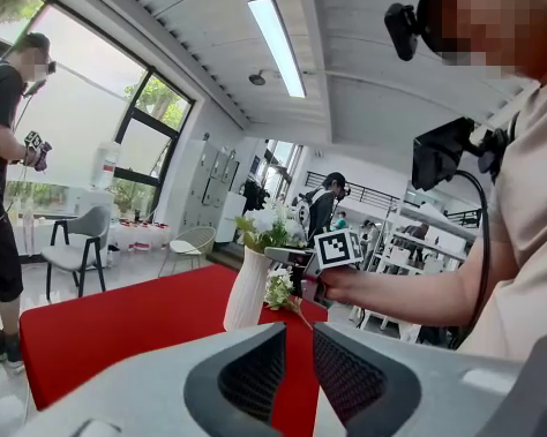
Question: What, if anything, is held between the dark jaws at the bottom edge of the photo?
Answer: Nothing

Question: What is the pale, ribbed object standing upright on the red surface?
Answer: A vase

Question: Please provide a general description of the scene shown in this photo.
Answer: The photo shows a bright indoor workspace with large windows, lockers, chairs and a red-covered surface in the foreground. A person on the right reaches across with a handheld device bearing a black-and-white marker, near a floral arrangement. Other people are visible on the left and in the background.

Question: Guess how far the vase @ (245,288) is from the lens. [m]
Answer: around 0.40 m

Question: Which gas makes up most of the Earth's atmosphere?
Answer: Nitrogen

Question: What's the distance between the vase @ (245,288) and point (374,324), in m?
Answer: around 2.61 m

